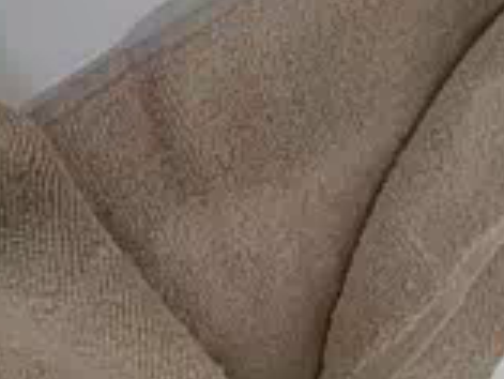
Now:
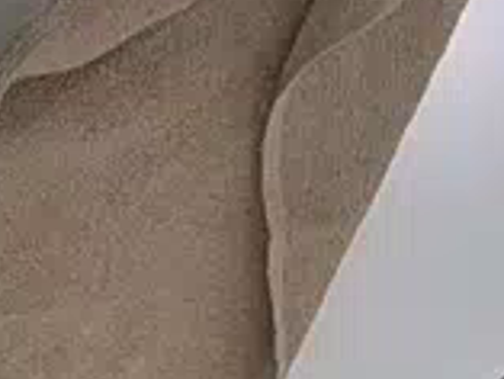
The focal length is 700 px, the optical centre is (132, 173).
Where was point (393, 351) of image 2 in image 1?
out of view
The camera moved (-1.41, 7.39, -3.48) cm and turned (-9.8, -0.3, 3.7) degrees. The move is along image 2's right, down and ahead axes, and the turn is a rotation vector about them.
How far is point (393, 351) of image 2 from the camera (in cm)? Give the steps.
Same point in image 1: out of view, so can't triangulate
Estimated depth ≈ 41.9 cm
